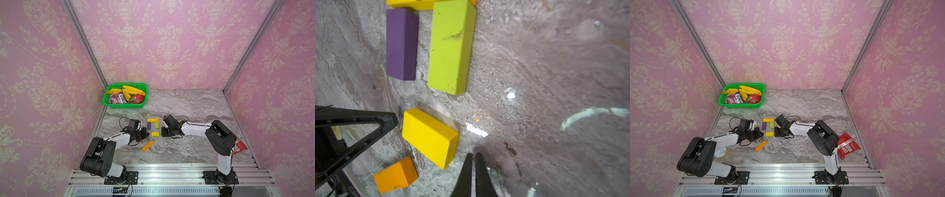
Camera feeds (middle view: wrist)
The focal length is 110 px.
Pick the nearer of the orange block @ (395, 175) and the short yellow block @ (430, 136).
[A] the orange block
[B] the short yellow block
[B] the short yellow block
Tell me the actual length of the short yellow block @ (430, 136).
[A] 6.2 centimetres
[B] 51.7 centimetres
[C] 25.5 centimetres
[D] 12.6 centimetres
[A] 6.2 centimetres
